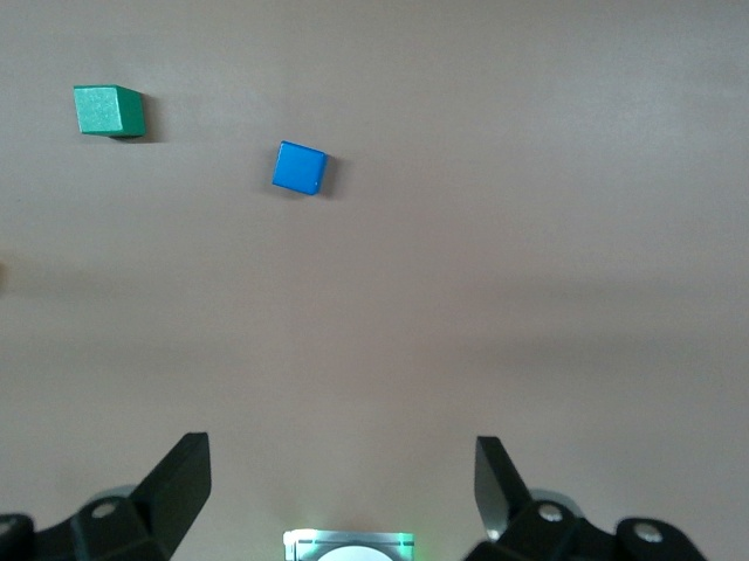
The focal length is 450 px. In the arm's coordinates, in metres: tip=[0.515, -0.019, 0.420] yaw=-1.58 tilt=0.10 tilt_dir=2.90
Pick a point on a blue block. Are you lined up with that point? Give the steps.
Blue block: at (300, 164)
Spot straight below the gripper: (372, 259)
Error right in the picture ≈ -0.078 m
Error up in the picture ≈ 0.117 m
Picture right, in the arm's axes = (cos(yaw), sin(yaw)) = (cos(-1.58), sin(-1.58)) = (-0.009, -1.000)
Picture up, in the arm's axes = (-sin(yaw), cos(yaw)) = (1.000, -0.009)
Move = error right · picture right + error up · picture up = -0.078 · (-0.009, -1.000) + 0.117 · (1.000, -0.009) = (0.118, 0.077) m
New position = tip + move = (0.515, -0.019) + (0.118, 0.077) = (0.633, 0.058) m
Length of the move = √(0.118² + 0.077²) = 0.141 m
Lined up (within 0.02 m)? 0.141 ≥ 0.02, so no
